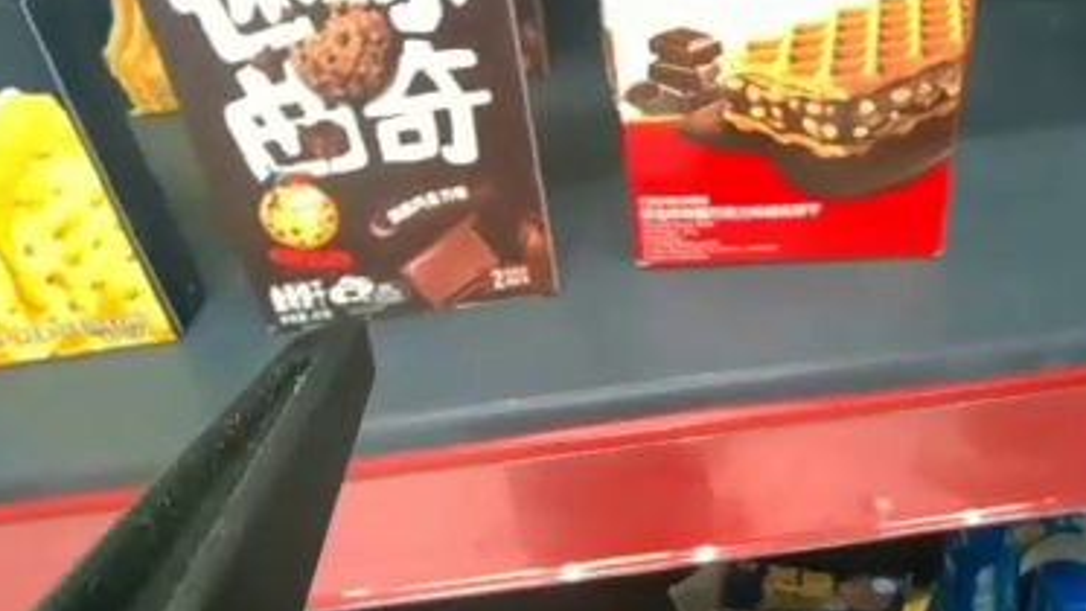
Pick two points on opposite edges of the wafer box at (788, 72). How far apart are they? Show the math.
Real span ≈ 9.8 cm
Edges: (609, 72), (965, 72)
Span in pixels = 965 - 609 = 356 px
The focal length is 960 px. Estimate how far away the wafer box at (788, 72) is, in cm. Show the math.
Depth = focal length · real span / span in pixels = 960 · 9.8 / 356 = 26.4 cm
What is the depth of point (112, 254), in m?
0.28
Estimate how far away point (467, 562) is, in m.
0.26
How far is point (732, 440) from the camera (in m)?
0.25
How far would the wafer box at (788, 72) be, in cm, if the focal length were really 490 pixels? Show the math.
Depth = focal length · real span / span in pixels = 490 · 9.8 / 356 = 13.5 cm
